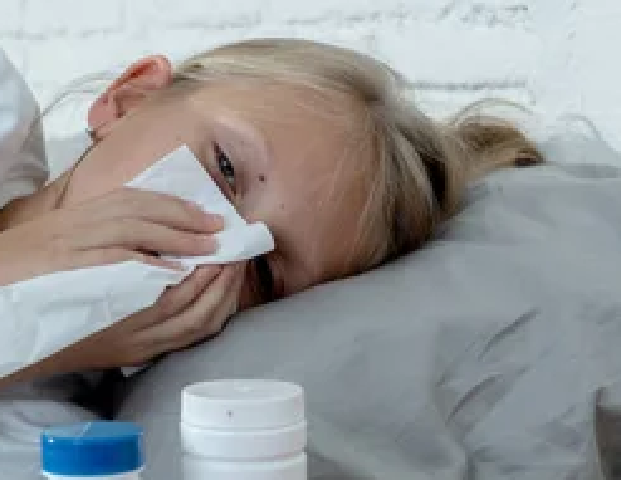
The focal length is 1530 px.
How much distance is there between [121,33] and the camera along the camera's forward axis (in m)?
2.05

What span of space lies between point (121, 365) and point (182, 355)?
4 cm

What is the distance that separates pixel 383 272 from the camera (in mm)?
1091

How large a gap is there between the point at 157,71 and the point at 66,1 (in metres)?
0.95

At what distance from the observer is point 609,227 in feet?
3.74

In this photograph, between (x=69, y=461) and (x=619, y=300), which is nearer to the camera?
(x=69, y=461)

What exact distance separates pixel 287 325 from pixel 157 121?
0.66 feet

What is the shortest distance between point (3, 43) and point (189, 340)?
1.41m

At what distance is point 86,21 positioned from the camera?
212 centimetres

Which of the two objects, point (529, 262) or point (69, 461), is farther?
point (529, 262)

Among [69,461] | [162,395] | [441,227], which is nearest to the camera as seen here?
[69,461]

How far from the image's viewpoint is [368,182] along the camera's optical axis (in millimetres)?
1115

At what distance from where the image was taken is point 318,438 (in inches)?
37.0

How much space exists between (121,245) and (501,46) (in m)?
0.59

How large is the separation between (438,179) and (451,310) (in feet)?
0.63

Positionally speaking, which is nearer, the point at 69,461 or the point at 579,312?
the point at 69,461

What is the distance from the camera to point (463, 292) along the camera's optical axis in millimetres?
1062

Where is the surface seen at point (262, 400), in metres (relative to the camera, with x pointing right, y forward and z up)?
(-0.02, 0.77, -0.08)

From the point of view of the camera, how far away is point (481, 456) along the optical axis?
1.00m

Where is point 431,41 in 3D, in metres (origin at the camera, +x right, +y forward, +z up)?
(0.12, 1.56, 0.19)

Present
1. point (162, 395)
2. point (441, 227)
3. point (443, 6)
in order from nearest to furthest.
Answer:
1. point (162, 395)
2. point (441, 227)
3. point (443, 6)

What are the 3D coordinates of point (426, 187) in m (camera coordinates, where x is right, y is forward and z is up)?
(0.08, 1.15, 0.04)

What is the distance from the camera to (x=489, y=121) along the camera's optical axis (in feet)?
4.62
